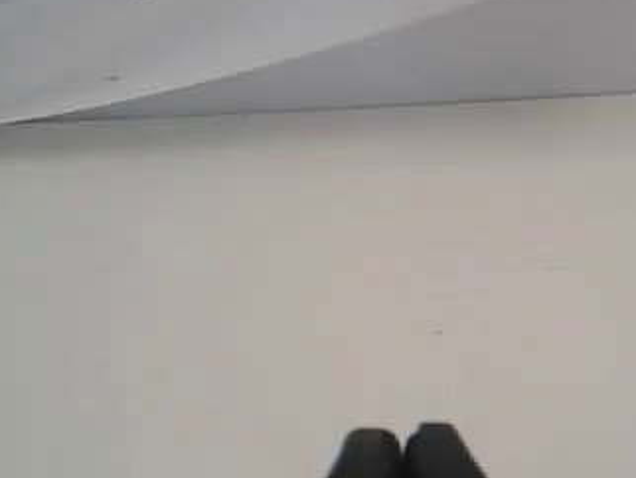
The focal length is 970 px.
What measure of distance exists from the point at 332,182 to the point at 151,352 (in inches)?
7.08

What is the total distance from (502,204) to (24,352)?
0.264 m

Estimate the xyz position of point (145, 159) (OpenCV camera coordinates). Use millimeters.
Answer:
(-108, -50, 625)

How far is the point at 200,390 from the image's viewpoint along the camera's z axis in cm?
41.9

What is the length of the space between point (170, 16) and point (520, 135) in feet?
0.746

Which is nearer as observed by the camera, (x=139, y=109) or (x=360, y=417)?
(x=360, y=417)

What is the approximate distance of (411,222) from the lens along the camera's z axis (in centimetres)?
53.3

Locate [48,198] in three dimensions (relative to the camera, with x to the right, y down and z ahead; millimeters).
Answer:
(-157, -23, 585)

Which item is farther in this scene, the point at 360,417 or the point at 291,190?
the point at 291,190

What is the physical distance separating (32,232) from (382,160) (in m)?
0.207

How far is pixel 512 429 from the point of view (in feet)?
1.251

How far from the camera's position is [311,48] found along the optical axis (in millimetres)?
593

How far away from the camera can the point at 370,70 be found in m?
0.646

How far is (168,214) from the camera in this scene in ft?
1.832

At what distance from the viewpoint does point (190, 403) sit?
0.412 m

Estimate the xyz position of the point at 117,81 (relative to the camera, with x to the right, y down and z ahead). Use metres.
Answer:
(-0.123, -0.097, 0.618)

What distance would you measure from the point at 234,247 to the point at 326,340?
10.1 centimetres

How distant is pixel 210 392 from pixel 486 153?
0.267 m

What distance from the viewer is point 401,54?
0.635 meters

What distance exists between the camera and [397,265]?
0.494 metres

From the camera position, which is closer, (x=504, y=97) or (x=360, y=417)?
(x=360, y=417)
